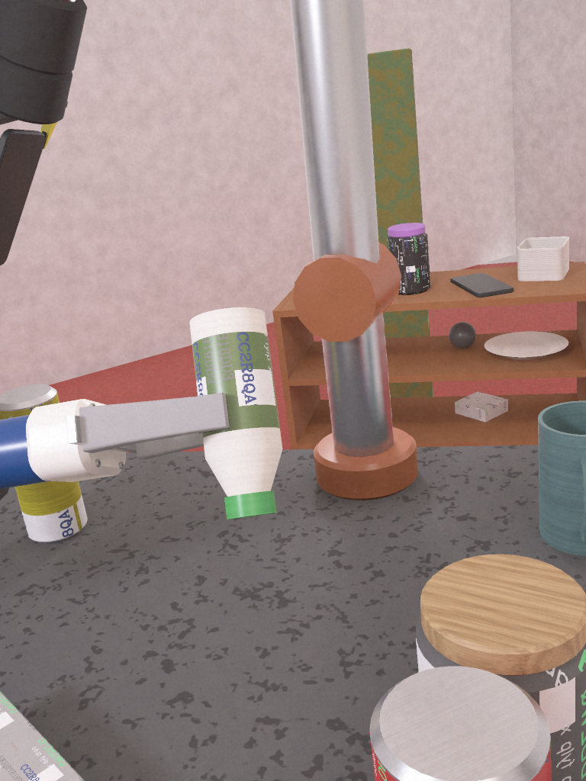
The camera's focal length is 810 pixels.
How much further from the lens than the bottle at (250, 406) is the point at (112, 368) (m)?
Just about 3.356 meters.
Which of these is closer to the viewer: the point at (34, 43) or the point at (124, 208)?
Pretty sure it's the point at (34, 43).
what depth is the point at (426, 718) at
[m]
Looks like 0.302 meters.
